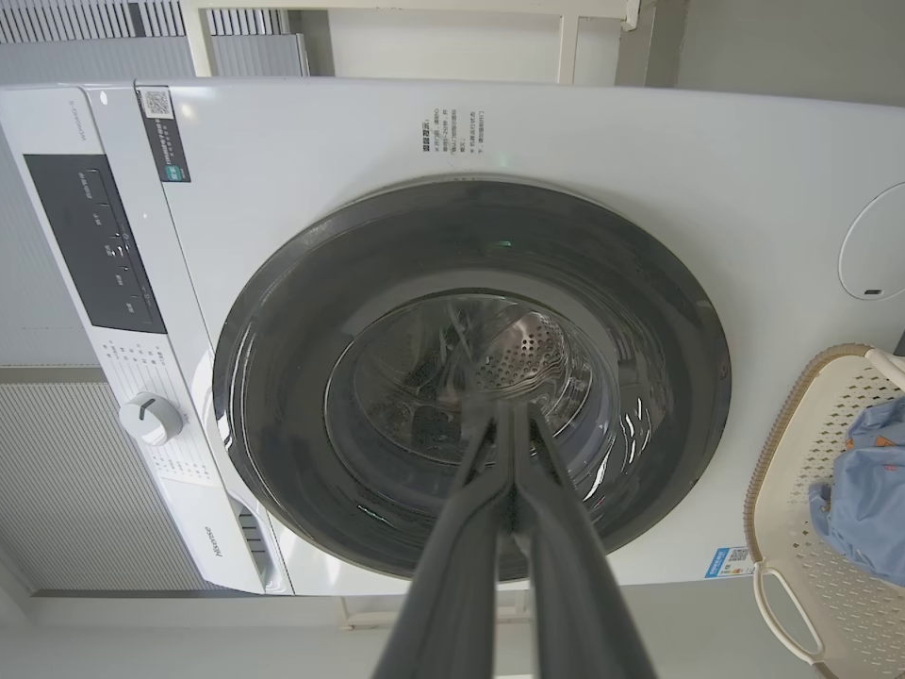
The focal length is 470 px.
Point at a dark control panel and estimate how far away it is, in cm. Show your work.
Pixel: (95, 246)
Endpoints: (64, 154), (124, 329)
Apparent size = √((124 − 64)² + (329 − 154)²) = 185 px
Physical size ≈ 14.5 cm
Distance = focal length × physical size / apparent size = 470 × 14.5 / 185 = 36.8 cm
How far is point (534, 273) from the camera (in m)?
0.367
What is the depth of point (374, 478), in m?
0.515
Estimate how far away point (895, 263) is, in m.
0.412
